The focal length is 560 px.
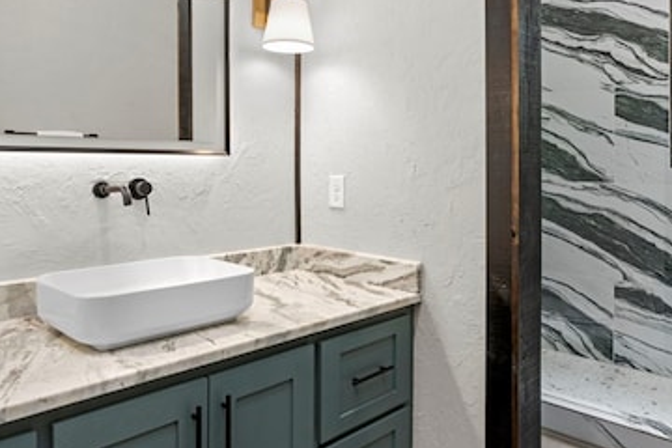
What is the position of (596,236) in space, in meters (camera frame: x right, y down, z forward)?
(1.46, 0.06, 3.13)

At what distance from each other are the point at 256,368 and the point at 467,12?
118 centimetres

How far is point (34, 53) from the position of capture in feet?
5.20

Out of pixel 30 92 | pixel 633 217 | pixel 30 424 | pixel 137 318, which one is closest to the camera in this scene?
pixel 30 424

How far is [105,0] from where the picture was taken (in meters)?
1.69

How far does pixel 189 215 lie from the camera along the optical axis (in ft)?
6.45

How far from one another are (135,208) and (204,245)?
0.94 ft

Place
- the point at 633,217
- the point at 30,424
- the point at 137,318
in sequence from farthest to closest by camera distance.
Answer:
the point at 633,217 → the point at 137,318 → the point at 30,424

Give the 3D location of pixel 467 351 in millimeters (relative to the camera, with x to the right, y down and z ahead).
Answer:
(407, 387, 1768)

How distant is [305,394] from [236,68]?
3.81ft

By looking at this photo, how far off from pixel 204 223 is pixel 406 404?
92cm

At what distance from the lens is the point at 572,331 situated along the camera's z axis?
329 cm

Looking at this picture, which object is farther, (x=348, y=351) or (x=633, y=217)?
(x=633, y=217)

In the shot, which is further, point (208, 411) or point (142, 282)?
point (142, 282)

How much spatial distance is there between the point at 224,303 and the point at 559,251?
7.92 feet

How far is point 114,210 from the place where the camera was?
178cm

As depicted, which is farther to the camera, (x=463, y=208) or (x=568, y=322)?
(x=568, y=322)

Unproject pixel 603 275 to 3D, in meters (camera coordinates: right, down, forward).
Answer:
(1.49, 0.28, 3.12)

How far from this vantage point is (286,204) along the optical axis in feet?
7.36

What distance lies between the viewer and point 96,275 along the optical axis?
5.50 ft

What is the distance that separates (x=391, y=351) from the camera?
72.3 inches

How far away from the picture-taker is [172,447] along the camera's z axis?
4.32 ft

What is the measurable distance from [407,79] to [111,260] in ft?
3.62
